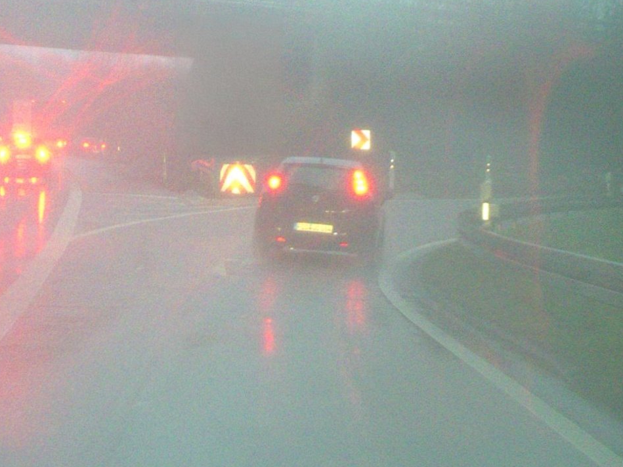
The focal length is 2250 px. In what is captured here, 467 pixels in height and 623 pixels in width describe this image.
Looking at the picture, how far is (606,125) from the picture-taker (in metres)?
13.0

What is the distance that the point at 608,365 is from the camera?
15037 millimetres

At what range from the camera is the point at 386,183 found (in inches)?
2346

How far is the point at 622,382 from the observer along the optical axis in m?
13.1

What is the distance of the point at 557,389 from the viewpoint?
42.3 feet

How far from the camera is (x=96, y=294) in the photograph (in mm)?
51520

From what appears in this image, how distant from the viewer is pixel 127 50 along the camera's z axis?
74783 mm

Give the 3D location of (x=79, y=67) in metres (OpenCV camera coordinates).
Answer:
(-7.75, -5.51, 74.67)

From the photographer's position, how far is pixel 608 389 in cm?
1367

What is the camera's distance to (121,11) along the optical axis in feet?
245
